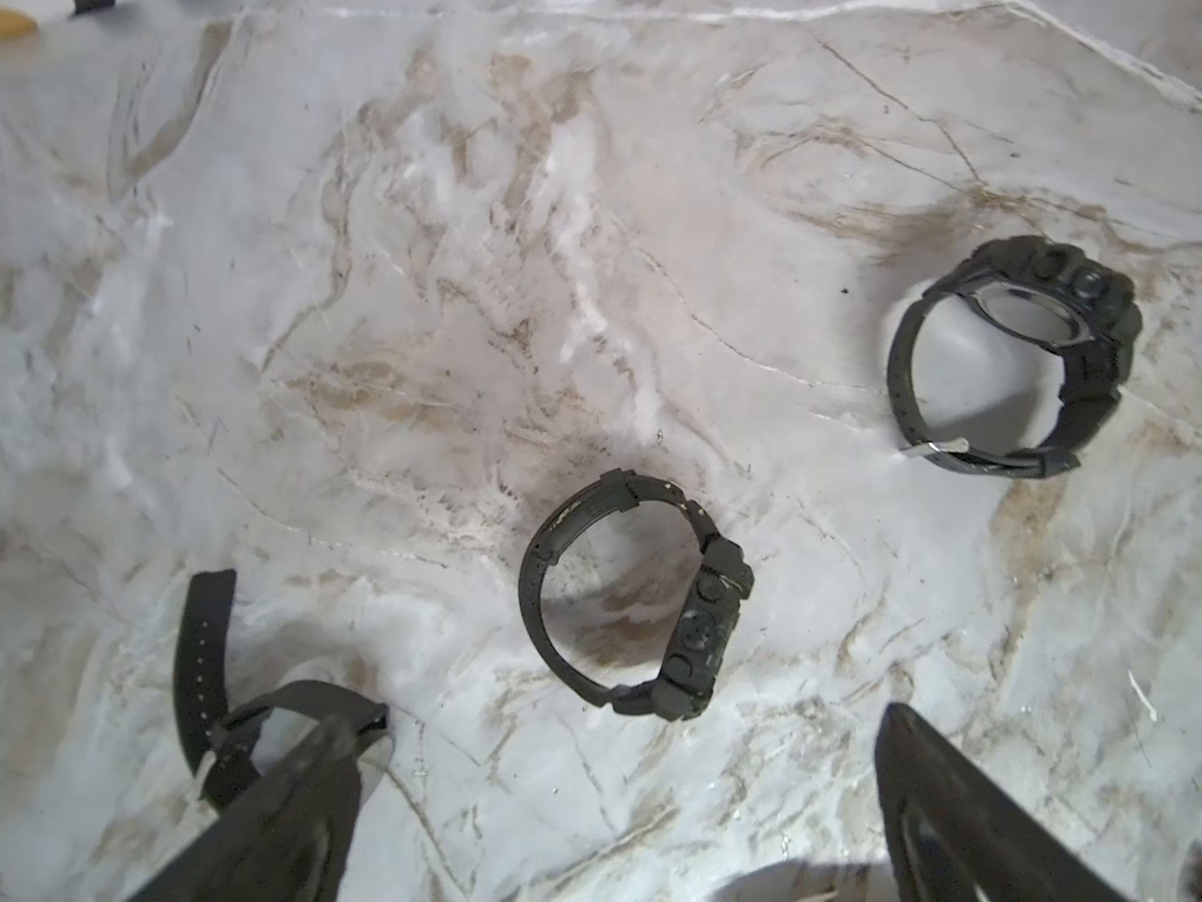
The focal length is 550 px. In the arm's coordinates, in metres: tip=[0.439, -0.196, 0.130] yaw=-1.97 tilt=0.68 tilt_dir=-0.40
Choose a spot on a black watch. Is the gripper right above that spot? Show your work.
Black watch: at (634, 598)
Going straight down, the gripper lands at: (604, 638)
Error right in the picture: about 0.012 m
Error up in the picture: about 0.014 m
Picture right, in the arm's axes = (cos(yaw), sin(yaw)) = (cos(-1.97), sin(-1.97)) = (-0.389, -0.921)
Picture up, in the arm's axes = (-sin(yaw), cos(yaw)) = (0.921, -0.389)
Move = error right * picture right + error up * picture up = 0.012 * (-0.389, -0.921) + 0.014 * (0.921, -0.389) = (0.008, -0.016) m
Target = tip + move = (0.439, -0.196) + (0.008, -0.016) = (0.447, -0.212) m
Length of the move = sqrt(0.008^2 + (-0.016)^2) = 0.018 m
Lined up (within 0.02 m)? 0.018 < 0.02, so yes
